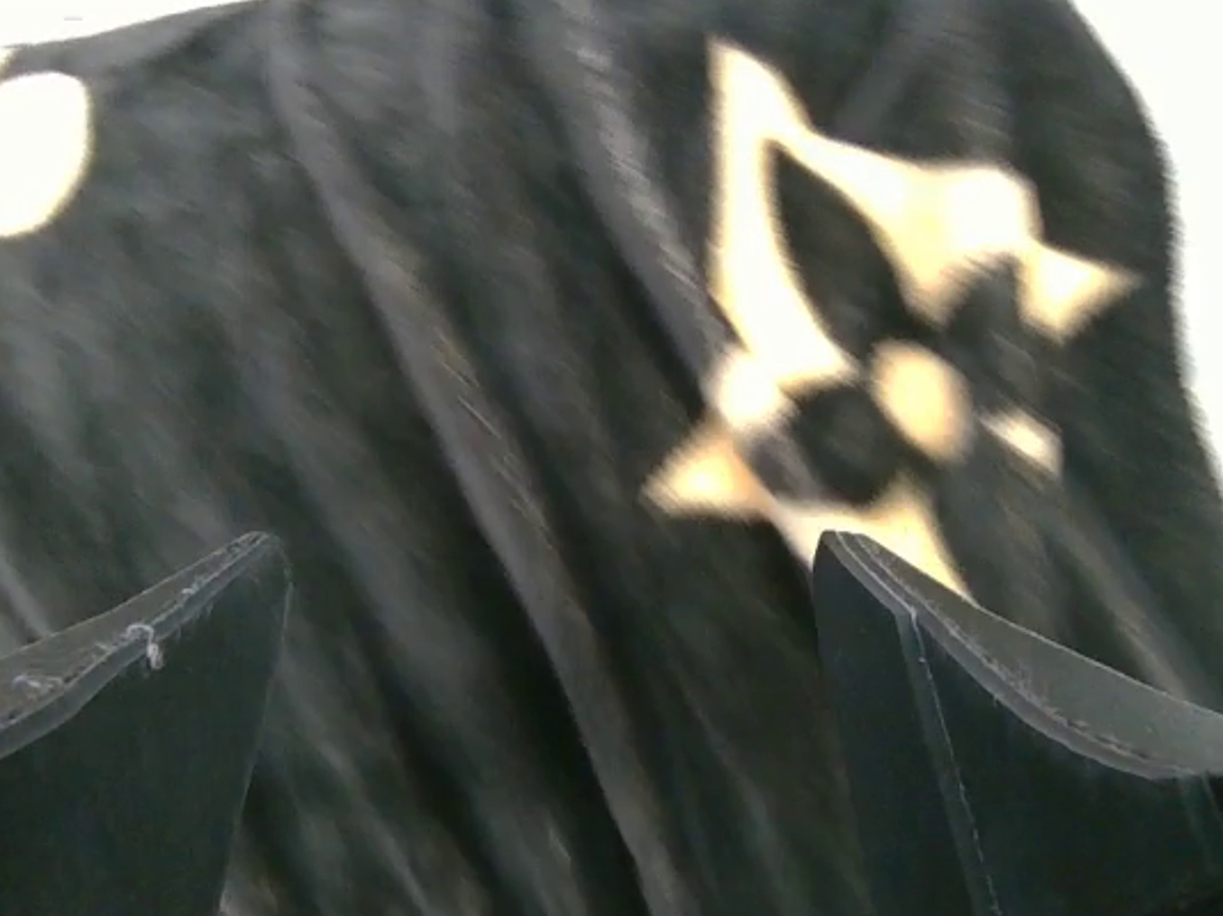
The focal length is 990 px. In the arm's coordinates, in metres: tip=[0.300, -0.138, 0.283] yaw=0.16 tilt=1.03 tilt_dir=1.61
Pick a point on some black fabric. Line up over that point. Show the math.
Black fabric: at (363, 335)
Where the gripper would land: (517, 557)
Gap right in the picture ≈ -0.031 m
Gap up in the picture ≈ 0.045 m
Picture right, in the arm's axes = (cos(yaw), sin(yaw)) = (cos(0.16), sin(0.16)) = (0.987, 0.159)
Picture up, in the arm's axes = (-sin(yaw), cos(yaw)) = (-0.159, 0.987)
Move = gap right × picture right + gap up × picture up = -0.031 × (0.987, 0.159) + 0.045 × (-0.159, 0.987) = (-0.038, 0.039) m
Target = tip + move = (0.300, -0.138) + (-0.038, 0.039) = (0.262, -0.099) m
Length of the move = √((-0.038)² + 0.039²) = 0.054 m
Lined up already (within 0.02 m)? 0.054 ≥ 0.02, so no
